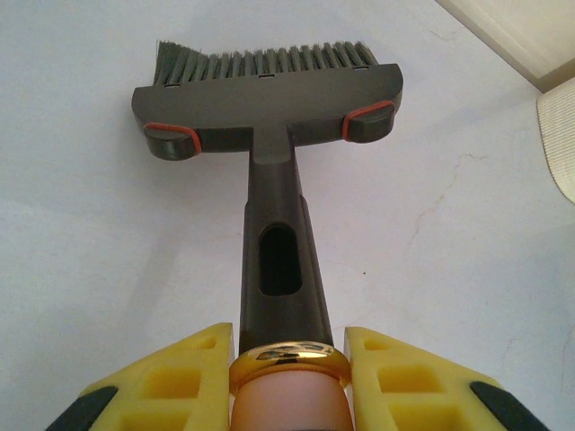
Quick one: depth of the surface at (2, 90) (centimeters)? Number only.
17.7
What's the camera's distance to the surface at (181, 167) (centimeters)? Number only.
21.8
What's the depth to the dark brush located at (270, 90) (centimeters)? Number only.
18.7
Tell me how far into the scene the surface at (78, 417) sits, measured from the camera. (in centimeters) Number only.
6.1
whats closer to the camera the surface at (302, 19) or the surface at (349, 285)
surface at (349, 285)
Tell me if the surface at (314, 259) is farther away than the surface at (177, 363). (yes/no)
yes
